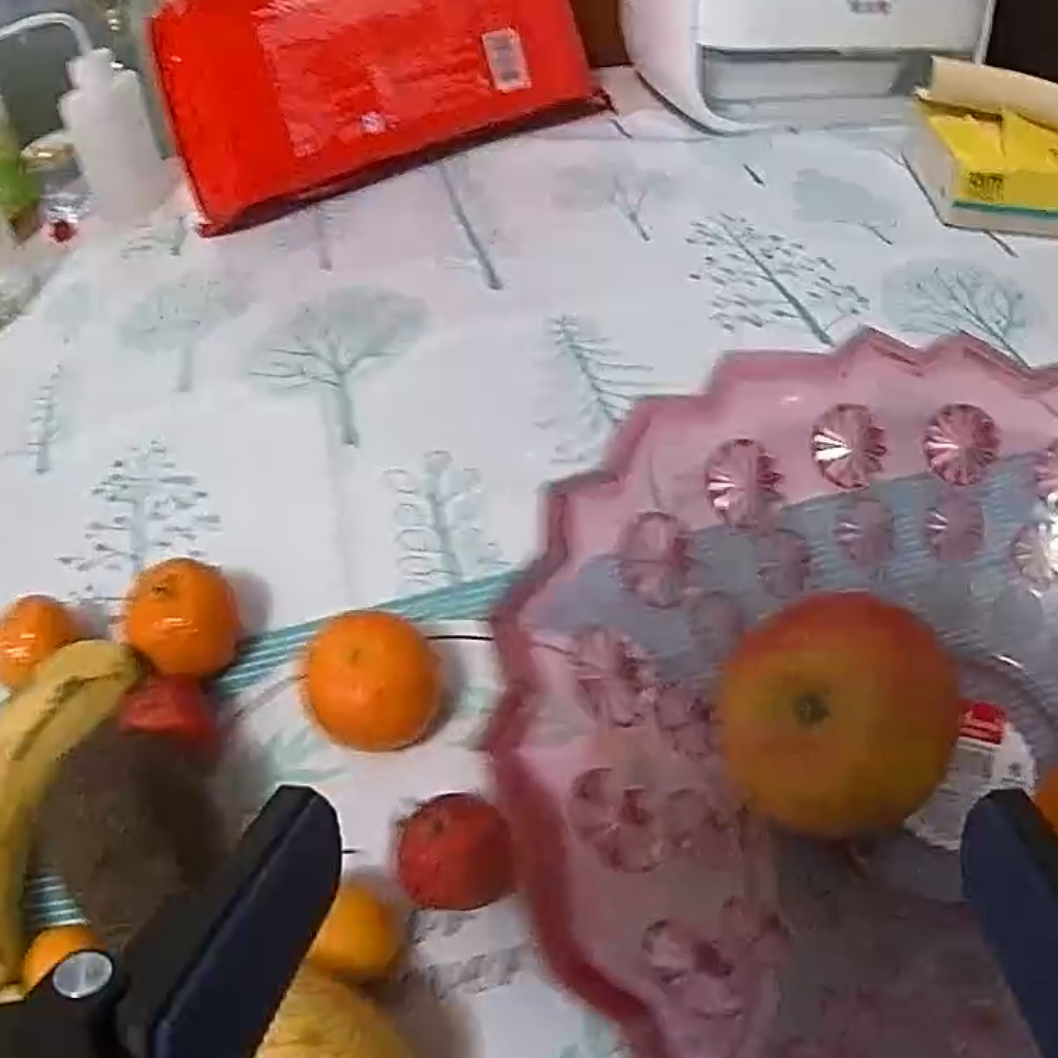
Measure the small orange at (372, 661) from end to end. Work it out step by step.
Physical size ≈ 4.3 cm
Edge pixels: (372, 610), (372, 750)
Size in pixels = 750 − 610 = 140 px
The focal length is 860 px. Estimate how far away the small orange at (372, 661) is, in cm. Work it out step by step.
Depth = focal length × physical size ÷ size in pixels = 860 × 4.3 ÷ 140 = 26.4 cm
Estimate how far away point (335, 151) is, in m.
0.468
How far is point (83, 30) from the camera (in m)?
0.407
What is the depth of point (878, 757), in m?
0.203
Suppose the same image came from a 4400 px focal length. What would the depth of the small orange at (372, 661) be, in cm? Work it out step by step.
Depth = focal length × physical size ÷ size in pixels = 4400 × 4.3 ÷ 140 = 135.1 cm
